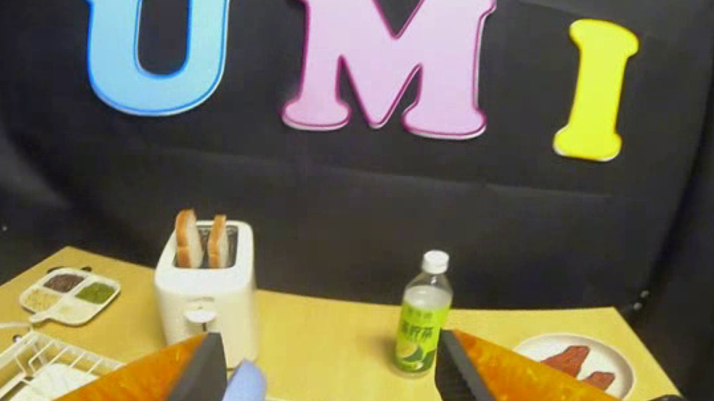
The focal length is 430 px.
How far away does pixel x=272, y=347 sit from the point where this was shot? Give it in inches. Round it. Roughly 23 inches.
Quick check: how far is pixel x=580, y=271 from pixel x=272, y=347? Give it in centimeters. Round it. Roughly 65 centimeters.
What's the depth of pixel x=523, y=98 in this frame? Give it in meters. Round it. Roughly 0.69 meters.
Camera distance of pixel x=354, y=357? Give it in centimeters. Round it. Roughly 58 centimeters.
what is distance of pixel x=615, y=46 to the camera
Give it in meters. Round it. Roughly 0.67 meters.
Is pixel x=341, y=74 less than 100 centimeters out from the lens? Yes.
